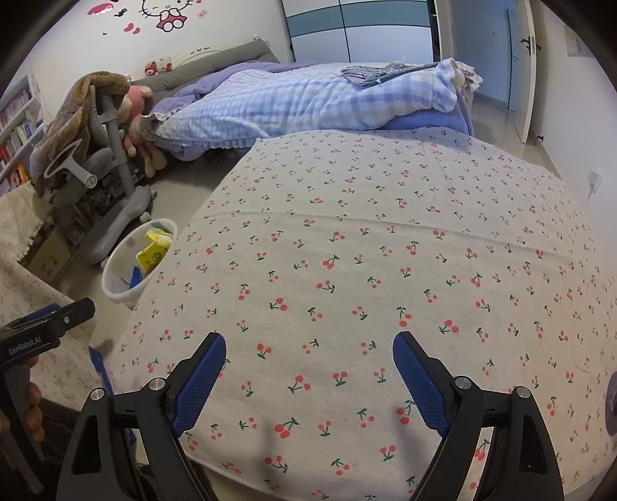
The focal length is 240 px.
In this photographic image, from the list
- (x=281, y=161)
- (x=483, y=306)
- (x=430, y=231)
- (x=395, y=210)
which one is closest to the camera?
(x=483, y=306)

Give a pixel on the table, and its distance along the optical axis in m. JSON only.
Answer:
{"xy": [386, 231], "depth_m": 0.251}

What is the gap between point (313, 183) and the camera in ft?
1.10

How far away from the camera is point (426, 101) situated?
0.33 metres

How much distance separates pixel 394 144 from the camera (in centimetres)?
38.8

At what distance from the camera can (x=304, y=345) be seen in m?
0.19

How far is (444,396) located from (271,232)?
9.95 inches

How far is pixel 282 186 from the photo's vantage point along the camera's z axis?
34.6 cm

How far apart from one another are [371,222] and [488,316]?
163 millimetres

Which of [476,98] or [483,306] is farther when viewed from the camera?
[476,98]

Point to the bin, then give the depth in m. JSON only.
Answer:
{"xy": [127, 270], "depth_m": 0.396}

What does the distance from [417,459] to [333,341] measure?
11.8 cm

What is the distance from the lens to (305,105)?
512mm

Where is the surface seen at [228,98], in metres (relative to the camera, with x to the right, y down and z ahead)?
(-0.319, -0.670, 0.701)

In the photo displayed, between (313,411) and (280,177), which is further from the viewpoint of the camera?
(280,177)

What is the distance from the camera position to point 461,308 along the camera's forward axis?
7.11 inches

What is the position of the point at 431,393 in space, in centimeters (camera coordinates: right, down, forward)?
(4.3, 4.4, 6.9)

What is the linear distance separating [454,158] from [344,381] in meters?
0.41

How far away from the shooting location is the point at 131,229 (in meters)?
1.04
